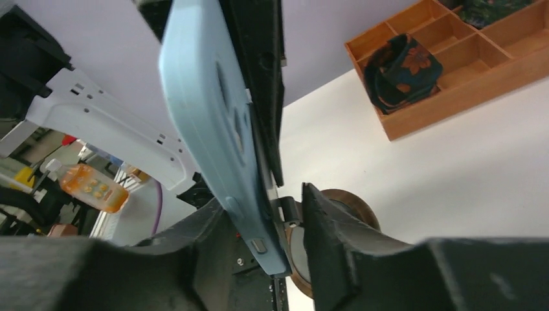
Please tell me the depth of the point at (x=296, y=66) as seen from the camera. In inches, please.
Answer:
Estimated at 25.3 in.
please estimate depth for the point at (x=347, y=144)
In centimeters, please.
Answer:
The depth is 47.8 cm.
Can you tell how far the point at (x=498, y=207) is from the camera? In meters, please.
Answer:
That's 0.304 m.
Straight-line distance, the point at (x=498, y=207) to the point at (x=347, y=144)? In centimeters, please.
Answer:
About 22.4 cm.
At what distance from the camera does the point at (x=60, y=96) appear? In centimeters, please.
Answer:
29.4 cm, roughly.
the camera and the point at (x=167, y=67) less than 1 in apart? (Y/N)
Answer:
N
